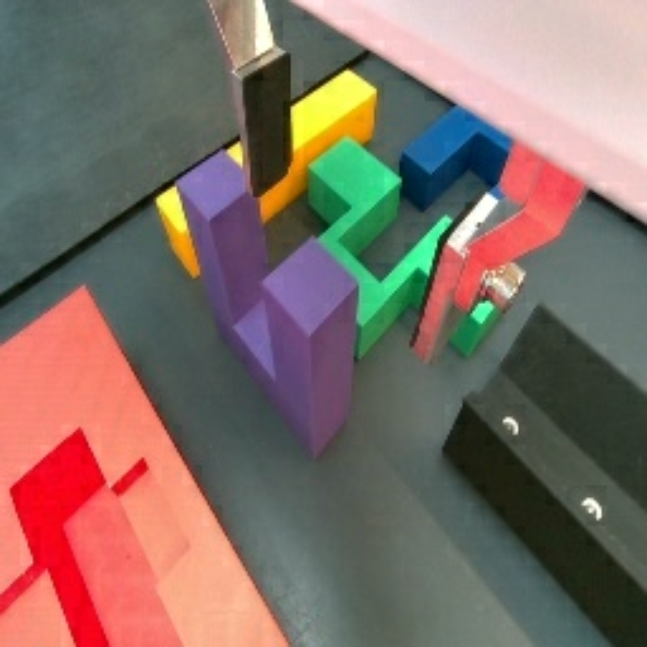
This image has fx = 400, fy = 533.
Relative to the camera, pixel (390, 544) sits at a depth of 21.6 centimetres.
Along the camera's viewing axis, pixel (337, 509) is 22.5 centimetres out.
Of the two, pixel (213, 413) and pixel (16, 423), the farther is pixel (213, 413).
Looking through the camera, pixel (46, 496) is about 19.5 centimetres away.
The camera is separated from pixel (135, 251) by 31.5 centimetres.
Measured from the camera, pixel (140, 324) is 28.3 centimetres away.
